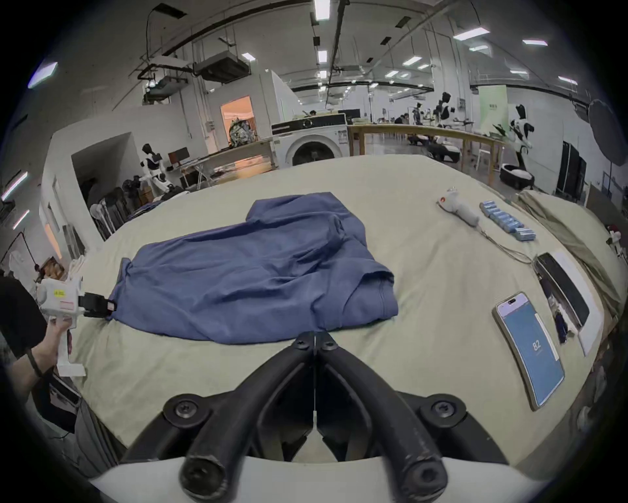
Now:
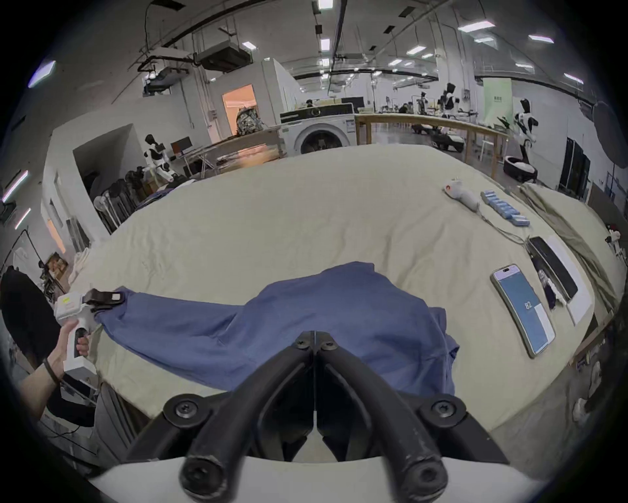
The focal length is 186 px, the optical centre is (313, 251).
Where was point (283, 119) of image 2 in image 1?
[274, 130]
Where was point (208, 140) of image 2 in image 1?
[205, 152]
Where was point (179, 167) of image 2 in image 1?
[176, 177]
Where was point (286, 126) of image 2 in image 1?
[278, 138]
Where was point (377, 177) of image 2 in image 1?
[365, 191]
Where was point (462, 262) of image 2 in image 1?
[459, 292]
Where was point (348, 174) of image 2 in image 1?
[334, 187]
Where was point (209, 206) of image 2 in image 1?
[190, 221]
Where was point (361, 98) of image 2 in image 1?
[358, 110]
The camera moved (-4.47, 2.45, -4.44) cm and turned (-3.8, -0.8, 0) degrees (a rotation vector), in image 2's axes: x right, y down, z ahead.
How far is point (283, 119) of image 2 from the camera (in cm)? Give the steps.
Same point in image 1: (274, 130)
Lens distortion: too large to triangulate
Depth by eye ≈ 123.6 cm
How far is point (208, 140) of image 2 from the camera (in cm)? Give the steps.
Same point in image 1: (205, 152)
Lens distortion: too large to triangulate
Depth by eye ≈ 476.4 cm
